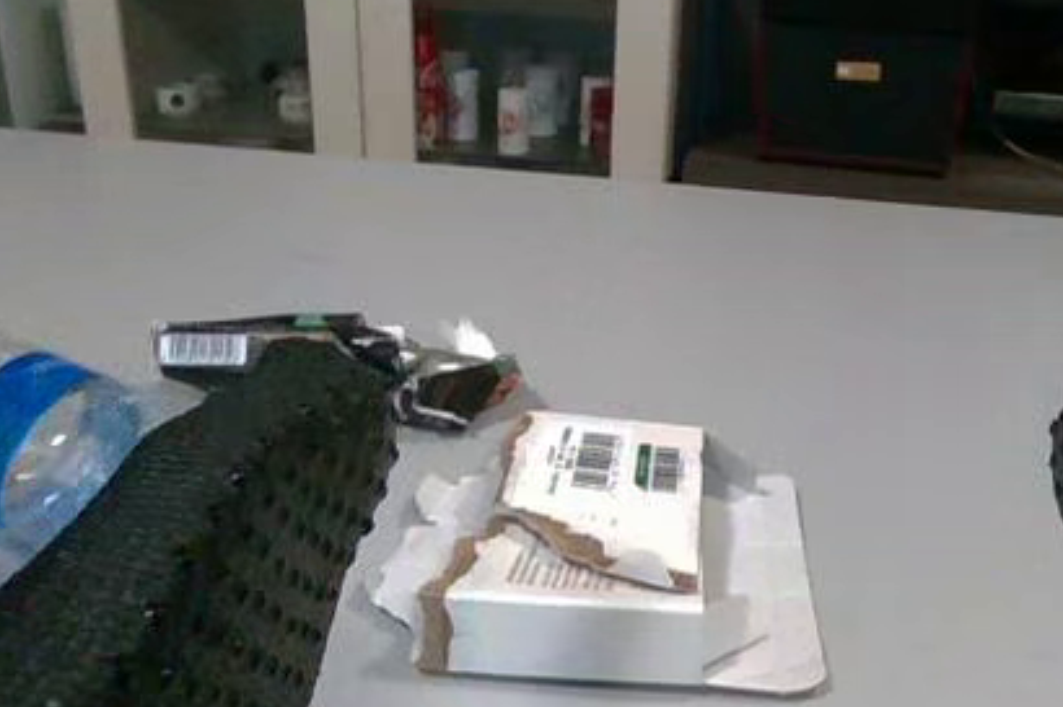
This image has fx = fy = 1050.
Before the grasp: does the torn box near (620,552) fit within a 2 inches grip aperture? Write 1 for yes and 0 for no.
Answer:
0
